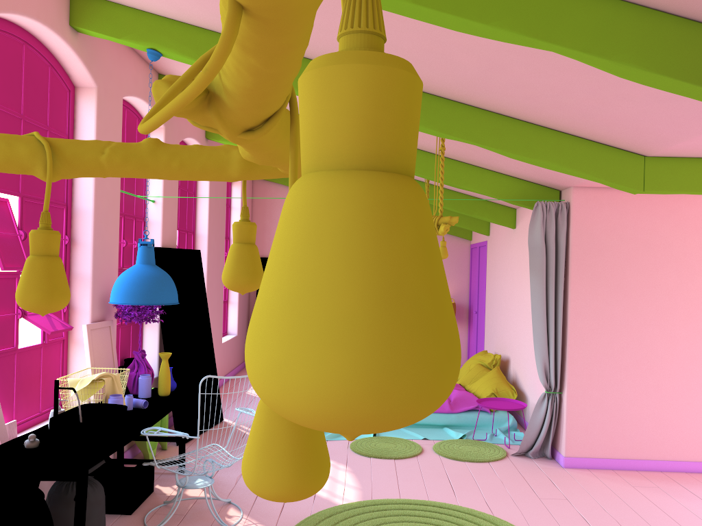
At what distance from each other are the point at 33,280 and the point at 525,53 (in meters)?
3.05

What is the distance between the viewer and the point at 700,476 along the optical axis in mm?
6180

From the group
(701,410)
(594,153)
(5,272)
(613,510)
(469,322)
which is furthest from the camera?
(469,322)

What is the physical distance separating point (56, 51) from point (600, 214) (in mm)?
5282

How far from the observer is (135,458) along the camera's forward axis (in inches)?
246

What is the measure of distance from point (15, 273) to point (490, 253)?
7.64m

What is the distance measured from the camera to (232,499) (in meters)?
5.22

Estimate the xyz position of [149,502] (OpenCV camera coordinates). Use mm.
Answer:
(-1697, 1954, 5109)

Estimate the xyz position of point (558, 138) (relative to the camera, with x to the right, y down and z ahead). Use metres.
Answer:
(1.59, -1.01, 4.65)

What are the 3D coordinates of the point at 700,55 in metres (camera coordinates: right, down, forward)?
(1.51, -0.93, 2.62)

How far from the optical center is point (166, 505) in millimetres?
5047

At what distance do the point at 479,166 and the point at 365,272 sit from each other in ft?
21.9

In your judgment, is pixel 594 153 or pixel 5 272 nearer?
pixel 5 272

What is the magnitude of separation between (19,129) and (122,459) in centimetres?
288

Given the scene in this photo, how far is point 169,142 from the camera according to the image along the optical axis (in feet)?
23.6

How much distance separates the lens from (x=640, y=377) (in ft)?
20.7

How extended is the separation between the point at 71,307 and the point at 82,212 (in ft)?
2.71

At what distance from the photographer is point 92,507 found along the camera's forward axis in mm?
4144

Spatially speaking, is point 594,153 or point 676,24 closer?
point 676,24

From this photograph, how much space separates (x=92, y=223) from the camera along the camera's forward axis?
5.27 metres

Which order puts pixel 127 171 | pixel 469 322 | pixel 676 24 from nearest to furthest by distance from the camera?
pixel 127 171 < pixel 676 24 < pixel 469 322

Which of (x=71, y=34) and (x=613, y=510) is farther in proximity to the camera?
(x=613, y=510)

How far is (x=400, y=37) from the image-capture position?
3.76 meters
